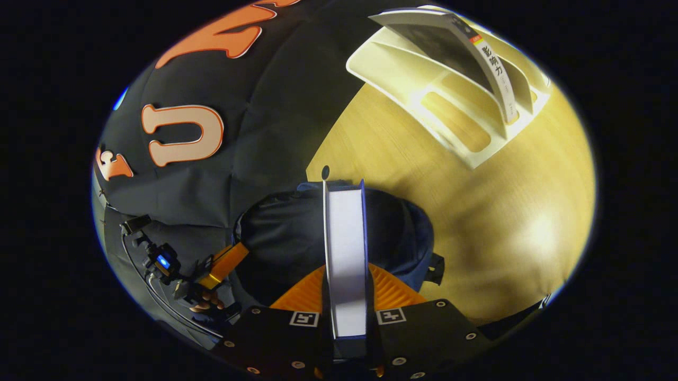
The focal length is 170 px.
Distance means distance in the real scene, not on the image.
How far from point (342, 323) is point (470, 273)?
23.0cm

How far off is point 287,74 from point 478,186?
51.6 cm

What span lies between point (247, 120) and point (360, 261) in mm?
514

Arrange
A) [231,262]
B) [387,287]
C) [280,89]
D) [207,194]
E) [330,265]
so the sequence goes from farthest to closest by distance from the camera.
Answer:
[207,194], [280,89], [231,262], [330,265], [387,287]

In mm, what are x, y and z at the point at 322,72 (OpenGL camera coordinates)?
(-52, 394, -364)

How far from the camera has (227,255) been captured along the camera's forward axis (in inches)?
7.67

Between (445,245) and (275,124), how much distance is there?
58.0 centimetres

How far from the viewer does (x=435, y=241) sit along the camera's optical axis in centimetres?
26.7

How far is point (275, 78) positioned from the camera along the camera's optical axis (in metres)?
0.324

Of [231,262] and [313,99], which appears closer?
[231,262]

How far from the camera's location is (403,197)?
34.4 centimetres

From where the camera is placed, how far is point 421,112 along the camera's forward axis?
11.66 inches

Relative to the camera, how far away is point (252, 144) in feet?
1.661

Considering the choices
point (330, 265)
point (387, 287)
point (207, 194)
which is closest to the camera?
point (387, 287)

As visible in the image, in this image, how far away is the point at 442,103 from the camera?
0.252m

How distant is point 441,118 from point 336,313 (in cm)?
37.8

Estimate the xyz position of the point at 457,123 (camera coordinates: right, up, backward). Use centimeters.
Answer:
(21.5, 15.0, -23.4)

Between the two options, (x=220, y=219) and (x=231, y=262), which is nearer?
(x=231, y=262)

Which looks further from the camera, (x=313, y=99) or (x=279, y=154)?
(x=279, y=154)

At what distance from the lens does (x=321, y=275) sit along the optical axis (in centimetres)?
12.2

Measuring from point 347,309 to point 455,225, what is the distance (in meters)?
0.235

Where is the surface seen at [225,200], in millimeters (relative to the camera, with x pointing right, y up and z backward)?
(-494, -28, -612)

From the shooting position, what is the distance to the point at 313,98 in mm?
450
